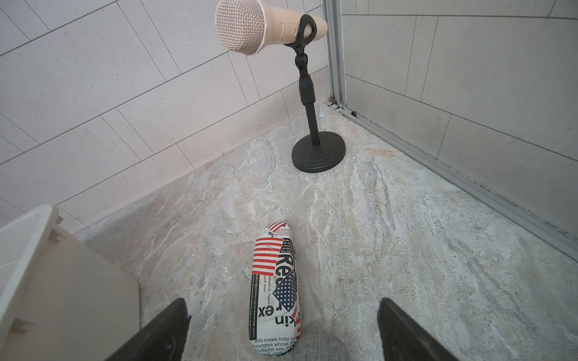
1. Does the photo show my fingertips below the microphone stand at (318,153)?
Yes.
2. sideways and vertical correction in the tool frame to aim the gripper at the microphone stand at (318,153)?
Go 7.4 cm to the right and 3.2 cm down.
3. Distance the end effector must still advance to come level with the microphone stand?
The microphone stand: 33.9 cm.
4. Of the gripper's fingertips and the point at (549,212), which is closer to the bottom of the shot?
The gripper's fingertips are nearer the bottom of the shot than the point at (549,212).
